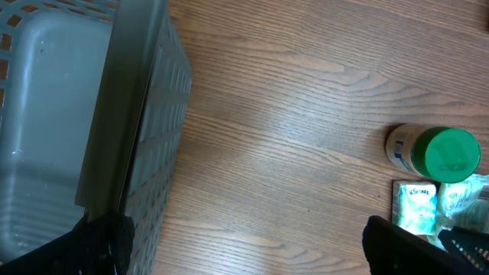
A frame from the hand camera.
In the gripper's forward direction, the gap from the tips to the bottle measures 179 millimetres.
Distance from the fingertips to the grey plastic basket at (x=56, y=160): 385 millimetres.
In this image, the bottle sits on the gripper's right.
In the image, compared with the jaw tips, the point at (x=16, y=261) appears lower.
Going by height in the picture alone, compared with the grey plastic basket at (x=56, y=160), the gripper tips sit lower.
